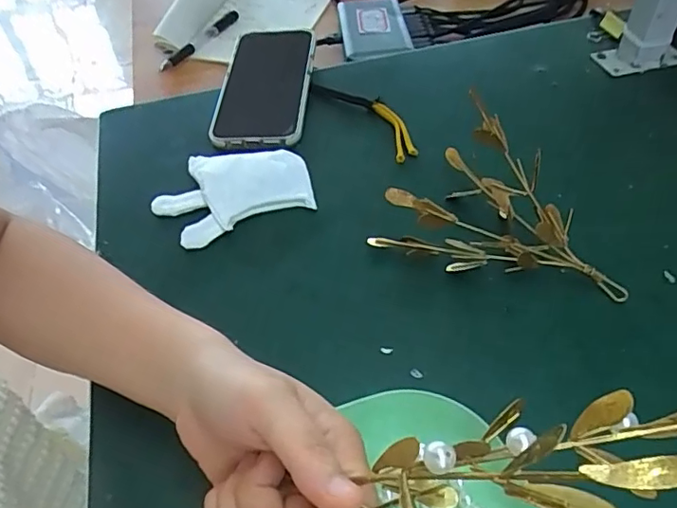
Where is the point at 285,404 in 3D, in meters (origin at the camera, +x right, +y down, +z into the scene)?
(-0.020, 0.058, 0.214)

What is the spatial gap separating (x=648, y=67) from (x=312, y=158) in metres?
0.338

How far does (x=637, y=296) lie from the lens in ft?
1.203

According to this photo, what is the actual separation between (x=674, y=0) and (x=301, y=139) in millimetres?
345

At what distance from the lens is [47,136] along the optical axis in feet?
2.372

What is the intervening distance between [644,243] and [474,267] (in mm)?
121

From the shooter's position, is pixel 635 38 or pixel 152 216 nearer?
pixel 152 216

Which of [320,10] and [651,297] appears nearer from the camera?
[651,297]

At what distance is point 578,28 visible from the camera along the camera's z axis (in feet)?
1.925

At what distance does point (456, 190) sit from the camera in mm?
423

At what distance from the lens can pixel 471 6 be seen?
654 millimetres

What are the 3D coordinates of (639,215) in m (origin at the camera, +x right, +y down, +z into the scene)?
(0.221, -0.028, 0.406)

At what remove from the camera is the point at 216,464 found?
0.256 meters

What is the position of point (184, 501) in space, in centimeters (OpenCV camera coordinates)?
(-8.3, 13.3, 29.8)

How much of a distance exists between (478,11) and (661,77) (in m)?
0.210

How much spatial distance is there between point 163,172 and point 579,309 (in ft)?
1.100

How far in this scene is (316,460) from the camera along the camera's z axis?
0.199 meters

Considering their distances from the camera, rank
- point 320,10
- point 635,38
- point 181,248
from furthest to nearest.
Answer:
point 320,10 > point 635,38 > point 181,248

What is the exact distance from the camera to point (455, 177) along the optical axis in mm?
427

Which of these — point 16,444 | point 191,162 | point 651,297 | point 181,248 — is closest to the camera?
point 16,444

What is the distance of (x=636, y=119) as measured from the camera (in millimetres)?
493

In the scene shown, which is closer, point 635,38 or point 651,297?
point 651,297

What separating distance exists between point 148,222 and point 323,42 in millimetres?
304
